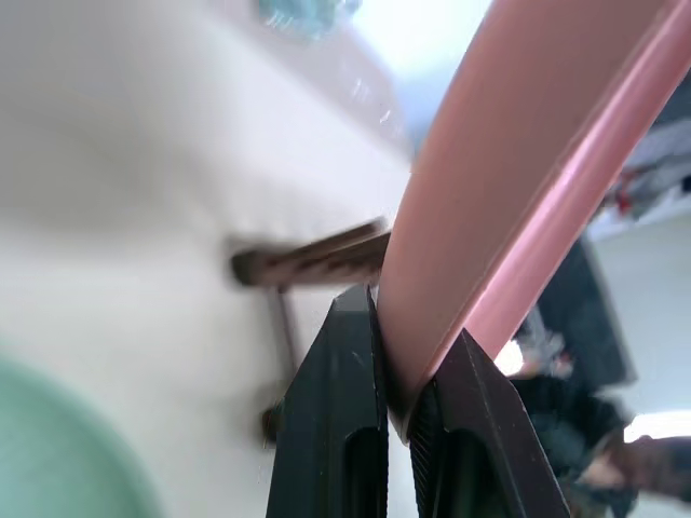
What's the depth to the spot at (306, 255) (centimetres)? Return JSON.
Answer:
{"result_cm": 24.5}
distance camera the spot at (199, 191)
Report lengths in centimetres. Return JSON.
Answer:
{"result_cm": 24.7}
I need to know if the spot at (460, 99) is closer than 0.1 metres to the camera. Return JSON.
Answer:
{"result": true}
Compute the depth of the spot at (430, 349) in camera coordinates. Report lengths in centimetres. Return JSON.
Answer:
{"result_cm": 6.3}
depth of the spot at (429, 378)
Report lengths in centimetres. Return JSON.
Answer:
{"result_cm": 6.5}
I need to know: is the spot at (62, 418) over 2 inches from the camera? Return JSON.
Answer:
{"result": true}
